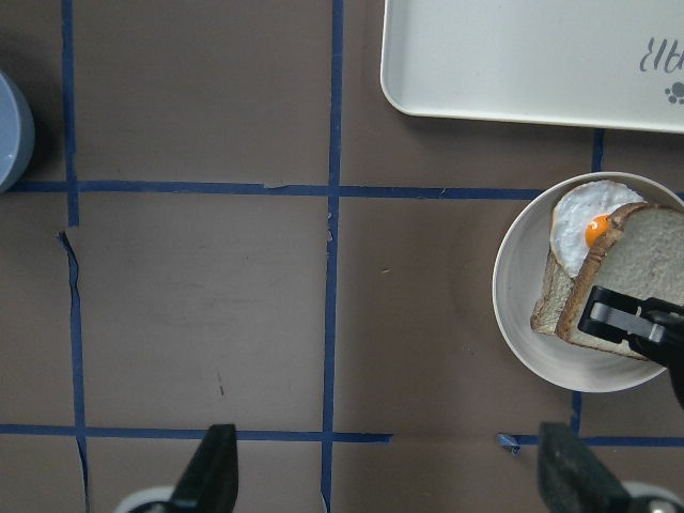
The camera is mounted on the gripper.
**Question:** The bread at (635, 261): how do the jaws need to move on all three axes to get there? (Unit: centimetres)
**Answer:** right by 24.0 centimeters, then up by 2.6 centimeters, then forward by 27.2 centimeters

